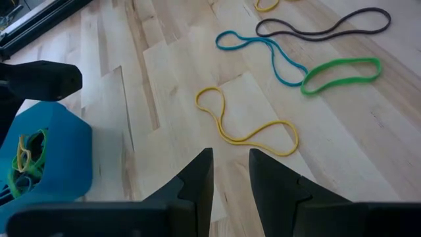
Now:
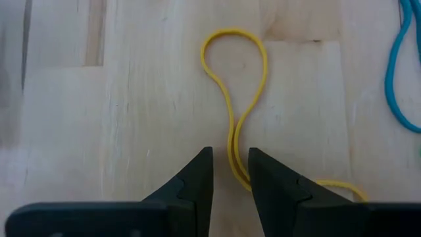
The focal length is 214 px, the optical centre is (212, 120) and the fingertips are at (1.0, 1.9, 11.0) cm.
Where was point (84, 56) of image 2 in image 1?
[152, 127]
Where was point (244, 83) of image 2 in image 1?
[217, 105]
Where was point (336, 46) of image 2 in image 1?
[248, 73]
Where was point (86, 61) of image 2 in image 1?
[153, 128]
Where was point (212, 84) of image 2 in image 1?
[204, 113]
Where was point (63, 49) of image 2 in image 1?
[144, 128]
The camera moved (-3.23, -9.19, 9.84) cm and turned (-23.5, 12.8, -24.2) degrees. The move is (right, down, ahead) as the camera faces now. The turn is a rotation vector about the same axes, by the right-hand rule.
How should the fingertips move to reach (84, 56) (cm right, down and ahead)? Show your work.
Same point in image 1: (152, 127)
Lens distortion: small
Corrected for the turn = (152, 127) rotated by (23.5, -12.8, 24.2) degrees = (111, -10)
Parallax in y = -10 − 56 = -66 px
Pixels from centre = -10 − 120 = -130 px
Depth = (focal length × move down − pixels from centre × move ahead) / parallax = (214 × (-9.19) − (-130) × 9.84) / (-66) = (-1966.66 − (-1279.2)) / (-66) = -687.46 / (-66) = 10.4 cm
Right of the camera = (x − centre x) × depth / focal length = (84 − 212) × 10.4 / 214 = -6.2 cm
Down from the camera = (y − centre y) × depth / focal length = (56 − 120) × 10.4 / 214 = -3.1 cm
From the fingertips = (right, down, depth) − fingertips = (-6.2, -3.1, 10.4) − (1.0, 1.9, 11.0) = (-7.2, -5.0, -0.6) cm
Between the fingers? no
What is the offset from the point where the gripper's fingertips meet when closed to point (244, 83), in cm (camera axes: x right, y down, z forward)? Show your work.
Same point in image 1: (217, 105)
Lens distortion: small
Corrected for the turn = (217, 105) rotated by (23.5, -12.8, 24.2) degrees = (194, 3)
Parallax in y = 3 − 83 = -80 px
Pixels from centre = 3 − 120 = -117 px
Depth = (focal length × move down − pixels from centre × move ahead) / parallax = (214 × (-9.19) − (-117) × 9.84) / (-80) = (-1966.66 − (-1151.28)) / (-80) = -815.38 / (-80) = 10.2 cm
Right of the camera = (x − centre x) × depth / focal length = (244 − 212) × 10.2 / 214 = 1.5 cm
Down from the camera = (y − centre y) × depth / focal length = (83 − 120) × 10.2 / 214 = -1.8 cm
From the fingertips = (right, down, depth) − fingertips = (1.5, -1.8, 10.2) − (1.0, 1.9, 11.0) = (0.5, -3.7, -0.8) cm
Between the fingers? no
